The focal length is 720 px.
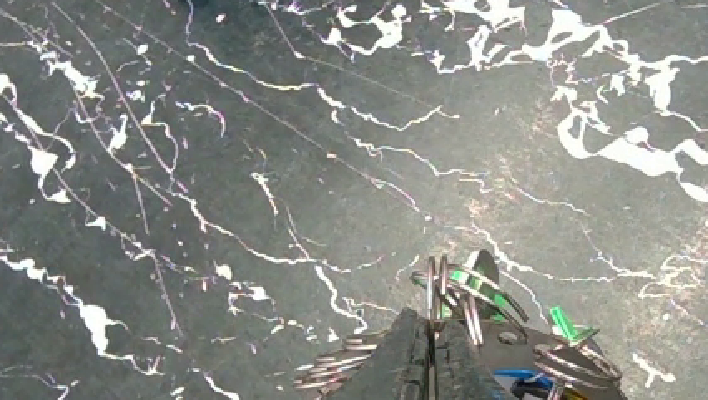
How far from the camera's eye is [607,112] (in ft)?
0.917

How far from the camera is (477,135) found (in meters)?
0.300

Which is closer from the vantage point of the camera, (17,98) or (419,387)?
(419,387)

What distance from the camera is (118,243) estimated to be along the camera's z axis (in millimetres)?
357

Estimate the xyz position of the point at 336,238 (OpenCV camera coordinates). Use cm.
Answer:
(-0.6, 1.6, 30.7)

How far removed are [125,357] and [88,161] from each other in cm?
11.5

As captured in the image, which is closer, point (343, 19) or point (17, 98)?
point (343, 19)

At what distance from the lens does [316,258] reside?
12.09 inches

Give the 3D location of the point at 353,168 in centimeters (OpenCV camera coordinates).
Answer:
(0.1, -1.3, 31.9)

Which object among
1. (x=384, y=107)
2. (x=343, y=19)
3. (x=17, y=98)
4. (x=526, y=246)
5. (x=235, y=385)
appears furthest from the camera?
(x=17, y=98)

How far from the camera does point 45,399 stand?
1.100 feet

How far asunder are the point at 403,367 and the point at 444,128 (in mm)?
211

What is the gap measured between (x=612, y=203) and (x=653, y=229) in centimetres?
1.9

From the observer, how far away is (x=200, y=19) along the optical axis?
0.402 m

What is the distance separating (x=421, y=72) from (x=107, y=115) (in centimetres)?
17.6

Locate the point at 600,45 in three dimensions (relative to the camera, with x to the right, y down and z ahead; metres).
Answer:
(0.103, -0.064, 0.293)

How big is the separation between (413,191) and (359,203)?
24 millimetres

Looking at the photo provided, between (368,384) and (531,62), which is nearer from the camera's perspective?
(368,384)

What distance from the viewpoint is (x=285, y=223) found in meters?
0.322

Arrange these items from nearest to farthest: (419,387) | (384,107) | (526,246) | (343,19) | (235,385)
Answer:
(419,387), (526,246), (235,385), (384,107), (343,19)

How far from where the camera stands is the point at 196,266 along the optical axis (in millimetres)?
332

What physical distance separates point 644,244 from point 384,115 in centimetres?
12.9

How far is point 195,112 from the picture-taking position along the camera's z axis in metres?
0.374
